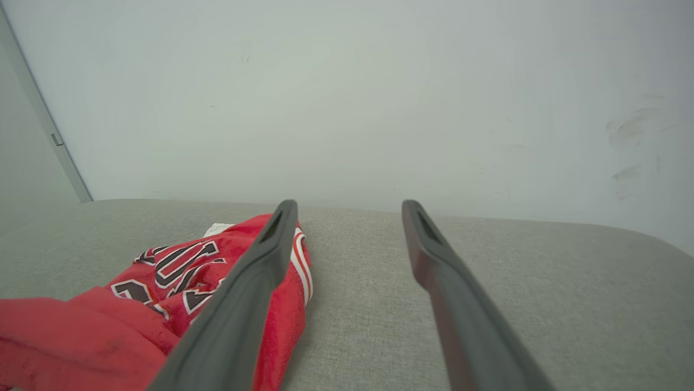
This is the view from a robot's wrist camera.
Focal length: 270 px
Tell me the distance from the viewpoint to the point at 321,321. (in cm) roughly 23.6 cm
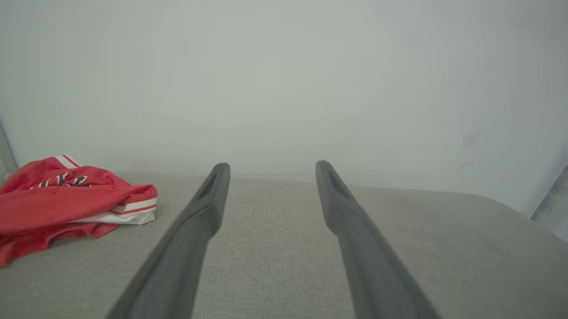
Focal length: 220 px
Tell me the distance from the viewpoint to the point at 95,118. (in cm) roughly 54.2 cm
